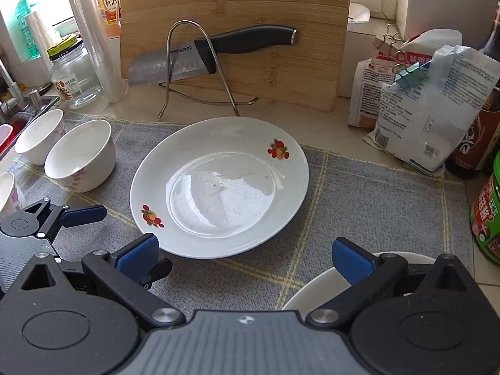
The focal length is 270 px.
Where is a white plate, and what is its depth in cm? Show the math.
Pixel: (210, 190)
Endpoints: (134, 219), (304, 155)
Span in the image = sqrt((304 - 134)^2 + (219 - 155)^2) = 182 px
Physical span ≈ 17.6 cm
Distance = focal length * physical span / span in the image = 270 * 17.6 / 182 = 26.1 cm
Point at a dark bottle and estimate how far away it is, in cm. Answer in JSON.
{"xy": [471, 154], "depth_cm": 22.2}
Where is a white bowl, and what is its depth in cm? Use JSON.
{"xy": [71, 153], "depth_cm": 32.4}
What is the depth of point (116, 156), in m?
0.353
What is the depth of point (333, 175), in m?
0.281
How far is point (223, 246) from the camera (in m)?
0.221
